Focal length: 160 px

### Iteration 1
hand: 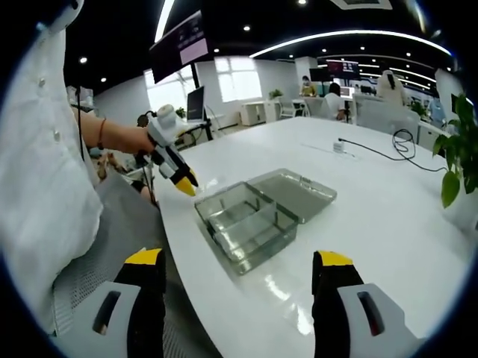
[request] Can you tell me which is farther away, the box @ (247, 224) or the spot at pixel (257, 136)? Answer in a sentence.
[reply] From the camera's viewpoint, the farther of the box @ (247, 224) and the spot at pixel (257, 136) is the spot at pixel (257, 136).

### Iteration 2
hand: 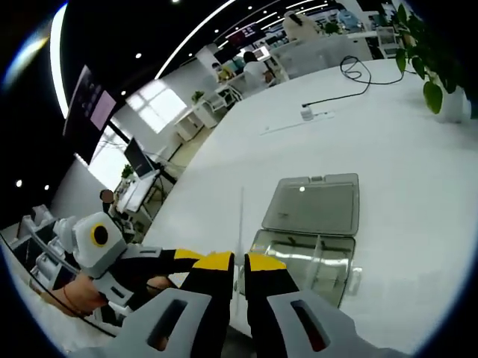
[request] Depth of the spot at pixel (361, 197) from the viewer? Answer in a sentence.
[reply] Along the camera's viewing axis, the spot at pixel (361, 197) is 0.220 metres out.
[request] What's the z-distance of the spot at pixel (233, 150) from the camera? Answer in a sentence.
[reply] The camera sees the spot at pixel (233, 150) at a depth of 0.632 metres.
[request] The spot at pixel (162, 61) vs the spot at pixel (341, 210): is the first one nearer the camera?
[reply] no

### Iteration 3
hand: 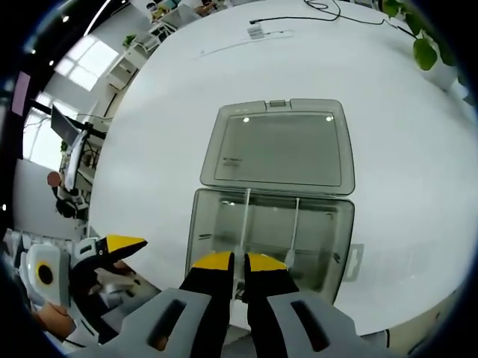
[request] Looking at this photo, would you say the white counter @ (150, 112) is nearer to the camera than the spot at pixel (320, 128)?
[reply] no
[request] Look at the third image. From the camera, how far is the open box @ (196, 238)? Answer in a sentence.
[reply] The depth at the open box @ (196, 238) is 0.168 metres.
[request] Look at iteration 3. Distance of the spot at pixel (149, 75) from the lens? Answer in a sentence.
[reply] The z-distance from the camera to the spot at pixel (149, 75) is 0.457 metres.
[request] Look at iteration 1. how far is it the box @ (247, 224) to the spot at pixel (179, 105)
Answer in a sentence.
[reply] Taking depth into account, the box @ (247, 224) and the spot at pixel (179, 105) are 4.999 metres apart.
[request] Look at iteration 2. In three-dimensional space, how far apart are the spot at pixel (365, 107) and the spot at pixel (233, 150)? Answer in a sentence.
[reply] The distance from the spot at pixel (365, 107) to the spot at pixel (233, 150) is 0.519 metres.
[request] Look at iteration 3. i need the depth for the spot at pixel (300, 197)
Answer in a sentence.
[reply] From where the picture was taken, the spot at pixel (300, 197) is about 0.138 metres away.
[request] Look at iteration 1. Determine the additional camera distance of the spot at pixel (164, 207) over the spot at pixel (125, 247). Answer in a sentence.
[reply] Relative to the spot at pixel (125, 247), the spot at pixel (164, 207) is further back by 0.198 metres.
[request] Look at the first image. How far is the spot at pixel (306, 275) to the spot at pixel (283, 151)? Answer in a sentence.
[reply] The segment joining the spot at pixel (306, 275) and the spot at pixel (283, 151) has a length of 0.475 metres.
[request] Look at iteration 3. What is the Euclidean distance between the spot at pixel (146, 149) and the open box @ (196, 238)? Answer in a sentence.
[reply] Taking depth into account, the spot at pixel (146, 149) and the open box @ (196, 238) are 0.255 metres apart.
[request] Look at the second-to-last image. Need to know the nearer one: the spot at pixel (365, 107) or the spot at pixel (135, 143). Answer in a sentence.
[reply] Of the spot at pixel (365, 107) and the spot at pixel (135, 143), the camera is closer to the spot at pixel (365, 107).
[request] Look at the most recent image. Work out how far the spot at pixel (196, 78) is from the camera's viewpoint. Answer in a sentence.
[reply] The distance between the lens and the spot at pixel (196, 78) is 0.307 metres.
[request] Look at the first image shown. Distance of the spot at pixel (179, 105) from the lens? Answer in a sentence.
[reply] The range from the camera to the spot at pixel (179, 105) is 4.199 metres.
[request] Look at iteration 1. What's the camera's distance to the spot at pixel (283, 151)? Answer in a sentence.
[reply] In camera coordinates, the spot at pixel (283, 151) has a depth of 0.578 metres.
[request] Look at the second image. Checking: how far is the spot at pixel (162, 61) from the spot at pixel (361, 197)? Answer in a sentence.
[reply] The 3D distance between the spot at pixel (162, 61) and the spot at pixel (361, 197) comes to 6.091 metres.
